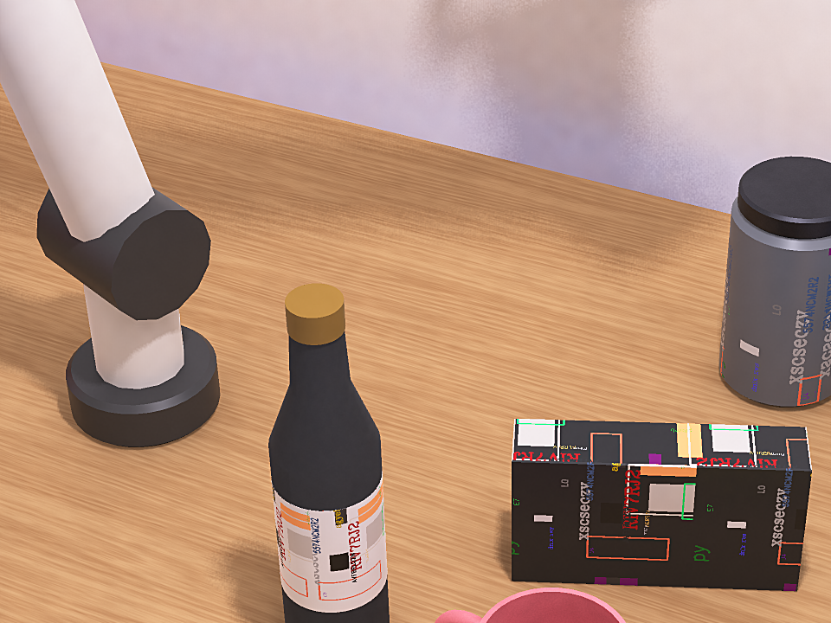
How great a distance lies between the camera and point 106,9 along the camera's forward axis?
1729 mm

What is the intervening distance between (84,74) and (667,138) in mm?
575

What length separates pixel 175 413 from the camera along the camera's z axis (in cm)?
124.1

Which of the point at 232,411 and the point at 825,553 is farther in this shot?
the point at 232,411

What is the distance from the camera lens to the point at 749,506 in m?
1.10

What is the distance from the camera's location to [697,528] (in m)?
1.11

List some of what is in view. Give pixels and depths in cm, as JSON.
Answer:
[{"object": "jar", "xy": [779, 285], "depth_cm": 120.6}, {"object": "bottle", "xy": [326, 475], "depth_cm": 101.5}]

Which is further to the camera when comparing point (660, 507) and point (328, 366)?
point (660, 507)

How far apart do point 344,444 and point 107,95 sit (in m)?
0.27

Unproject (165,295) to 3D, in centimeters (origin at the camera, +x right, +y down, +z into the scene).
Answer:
(-15.4, -1.0, 120.1)

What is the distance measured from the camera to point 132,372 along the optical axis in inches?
48.78

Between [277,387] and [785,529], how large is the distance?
14.46 inches

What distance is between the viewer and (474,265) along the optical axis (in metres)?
1.41

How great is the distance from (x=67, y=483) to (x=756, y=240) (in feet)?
1.50

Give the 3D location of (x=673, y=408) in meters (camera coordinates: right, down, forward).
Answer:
(0.168, 0.064, 1.271)

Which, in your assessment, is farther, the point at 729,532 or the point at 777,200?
the point at 777,200

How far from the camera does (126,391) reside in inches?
49.00

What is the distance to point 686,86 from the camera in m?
1.49
